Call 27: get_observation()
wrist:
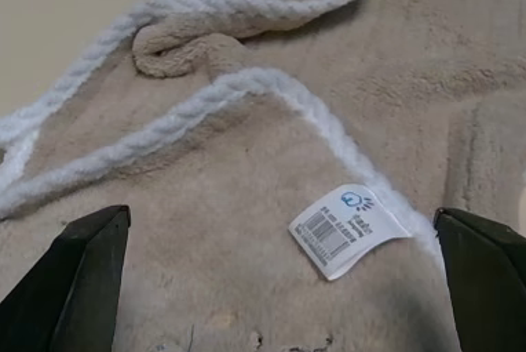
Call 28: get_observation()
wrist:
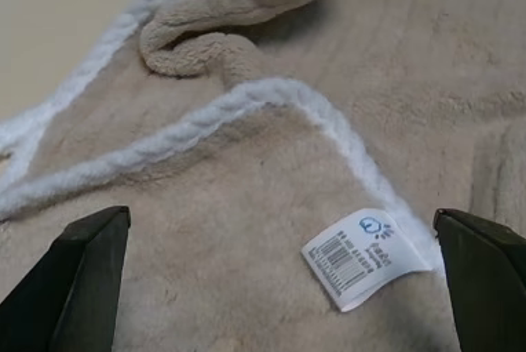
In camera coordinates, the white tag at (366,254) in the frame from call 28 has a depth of 158 mm.
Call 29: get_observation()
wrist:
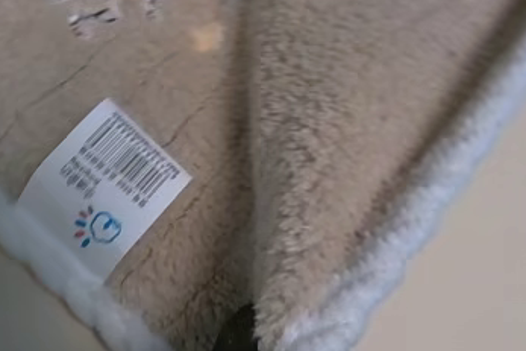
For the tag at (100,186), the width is 26 mm.
